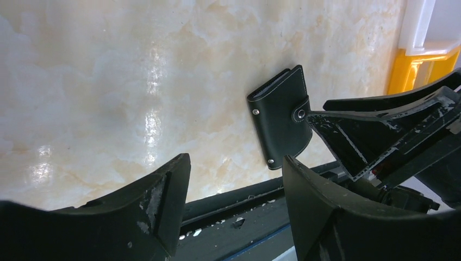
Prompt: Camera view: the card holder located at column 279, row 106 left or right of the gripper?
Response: Right.

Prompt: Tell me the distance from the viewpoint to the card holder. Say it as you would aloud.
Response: Twenty-six centimetres.

